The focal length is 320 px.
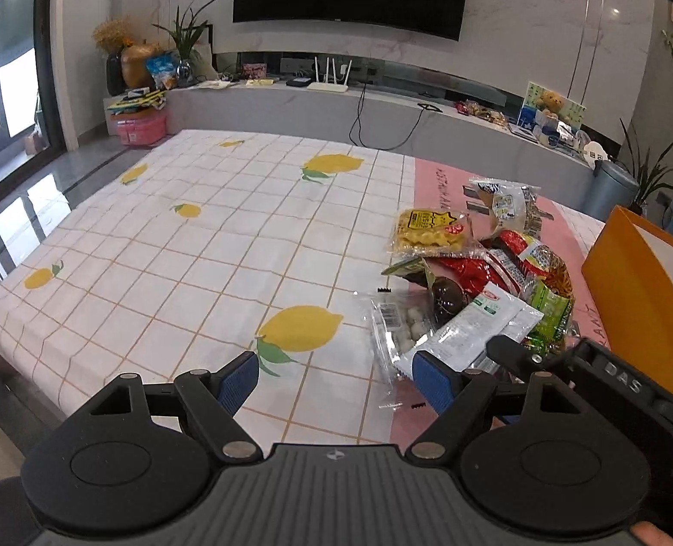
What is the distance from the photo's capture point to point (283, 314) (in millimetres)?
271

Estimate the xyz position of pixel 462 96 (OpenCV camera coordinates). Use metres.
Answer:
(0.679, -0.962, 1.456)

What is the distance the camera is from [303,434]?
19.6 cm

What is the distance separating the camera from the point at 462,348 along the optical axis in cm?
20.0

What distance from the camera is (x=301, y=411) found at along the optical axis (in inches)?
8.24

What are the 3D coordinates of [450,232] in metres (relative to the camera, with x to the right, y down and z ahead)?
(0.118, -0.042, 0.316)

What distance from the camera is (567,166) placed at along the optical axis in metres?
1.252

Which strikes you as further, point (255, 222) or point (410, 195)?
point (410, 195)

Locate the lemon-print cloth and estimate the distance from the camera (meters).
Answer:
(205, 251), 0.321 meters

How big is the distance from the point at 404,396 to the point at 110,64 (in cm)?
249.8

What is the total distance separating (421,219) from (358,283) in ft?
0.360

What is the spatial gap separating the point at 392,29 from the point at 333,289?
1.627m

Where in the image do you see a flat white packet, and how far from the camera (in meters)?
[472, 333], 0.210 meters

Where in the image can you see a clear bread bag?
(508, 204)

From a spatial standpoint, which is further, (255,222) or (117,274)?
(255,222)

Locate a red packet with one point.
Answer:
[467,268]

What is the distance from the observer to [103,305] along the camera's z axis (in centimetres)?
25.3

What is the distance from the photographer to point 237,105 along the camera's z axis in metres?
1.486

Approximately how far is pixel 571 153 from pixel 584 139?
0.172 m

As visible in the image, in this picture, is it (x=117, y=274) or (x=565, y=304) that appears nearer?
(x=565, y=304)

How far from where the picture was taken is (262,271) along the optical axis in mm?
307

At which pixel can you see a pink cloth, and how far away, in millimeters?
(437, 187), 476 millimeters

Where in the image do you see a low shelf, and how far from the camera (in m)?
(377,105), 1.361 m
